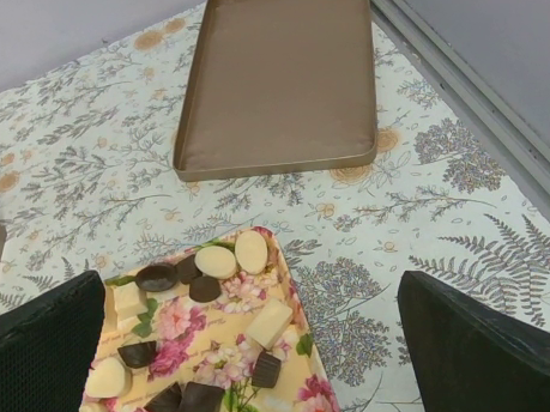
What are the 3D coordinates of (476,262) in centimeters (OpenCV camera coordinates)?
(15.6, 4.5, 40.7)

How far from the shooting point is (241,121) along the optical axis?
552mm

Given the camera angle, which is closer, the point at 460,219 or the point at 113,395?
the point at 113,395

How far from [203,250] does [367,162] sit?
0.170 meters

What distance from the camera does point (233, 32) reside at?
25.38 inches

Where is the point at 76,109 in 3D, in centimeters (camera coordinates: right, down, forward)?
(-24.7, -11.9, 63.4)

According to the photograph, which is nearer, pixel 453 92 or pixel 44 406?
pixel 44 406

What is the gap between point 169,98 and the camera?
0.603 m

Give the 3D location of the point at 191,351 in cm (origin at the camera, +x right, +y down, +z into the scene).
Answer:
(-6.8, 11.7, 41.0)

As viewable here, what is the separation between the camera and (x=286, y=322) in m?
0.400

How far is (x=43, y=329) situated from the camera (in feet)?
0.344

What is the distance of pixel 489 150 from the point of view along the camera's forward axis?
46.4 cm

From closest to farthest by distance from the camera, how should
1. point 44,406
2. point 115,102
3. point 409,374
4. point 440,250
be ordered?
point 44,406 → point 409,374 → point 440,250 → point 115,102

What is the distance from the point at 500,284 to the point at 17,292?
16.98 inches

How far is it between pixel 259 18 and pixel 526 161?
0.355m

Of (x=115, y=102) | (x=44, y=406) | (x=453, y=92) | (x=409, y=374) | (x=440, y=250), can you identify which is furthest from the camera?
(x=115, y=102)

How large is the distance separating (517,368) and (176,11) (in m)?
0.709

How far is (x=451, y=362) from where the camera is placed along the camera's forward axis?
0.112m

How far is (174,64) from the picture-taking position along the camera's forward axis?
2.094ft

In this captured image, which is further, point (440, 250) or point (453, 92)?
point (453, 92)

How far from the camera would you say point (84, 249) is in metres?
0.503

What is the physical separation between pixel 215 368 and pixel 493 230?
0.807 feet

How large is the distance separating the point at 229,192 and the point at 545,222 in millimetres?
274
